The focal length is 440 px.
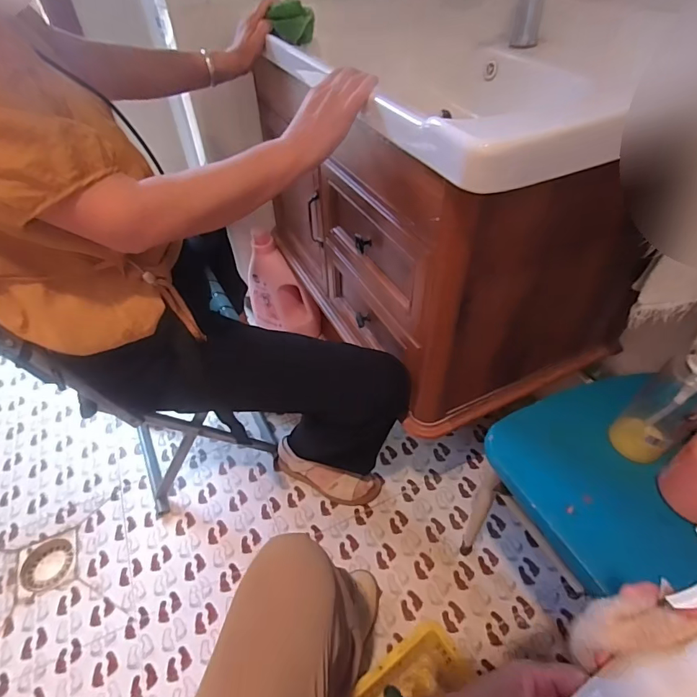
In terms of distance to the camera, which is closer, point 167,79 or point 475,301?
point 475,301

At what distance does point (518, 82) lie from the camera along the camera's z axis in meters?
0.743

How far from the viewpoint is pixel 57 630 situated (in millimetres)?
837

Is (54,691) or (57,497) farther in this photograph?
(57,497)

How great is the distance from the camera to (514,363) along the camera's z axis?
0.763 meters

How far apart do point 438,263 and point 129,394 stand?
1.661 ft

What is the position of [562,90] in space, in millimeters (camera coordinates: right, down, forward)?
(324, -391, 665)

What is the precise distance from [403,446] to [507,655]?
45.6cm

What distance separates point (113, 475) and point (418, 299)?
35.21 inches

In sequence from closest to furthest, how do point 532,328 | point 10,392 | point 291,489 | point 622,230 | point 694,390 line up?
point 694,390, point 622,230, point 532,328, point 291,489, point 10,392

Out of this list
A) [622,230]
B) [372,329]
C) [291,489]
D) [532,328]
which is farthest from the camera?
[291,489]

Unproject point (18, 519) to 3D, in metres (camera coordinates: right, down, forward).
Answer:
(-0.755, 0.391, 0.995)

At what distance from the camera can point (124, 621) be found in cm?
84.2

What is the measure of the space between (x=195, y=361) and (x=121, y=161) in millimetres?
290

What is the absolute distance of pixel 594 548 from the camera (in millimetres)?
499

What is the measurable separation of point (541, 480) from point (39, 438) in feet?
4.024

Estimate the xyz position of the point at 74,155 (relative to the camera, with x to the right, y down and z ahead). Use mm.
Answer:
(-260, -183, 410)

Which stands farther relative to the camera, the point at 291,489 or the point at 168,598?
the point at 291,489

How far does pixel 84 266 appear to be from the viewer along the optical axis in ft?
1.750

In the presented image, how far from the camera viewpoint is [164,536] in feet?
3.135

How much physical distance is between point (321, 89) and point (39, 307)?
1.429 ft

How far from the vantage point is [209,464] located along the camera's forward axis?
1.080 metres

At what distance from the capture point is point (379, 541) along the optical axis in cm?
93.8
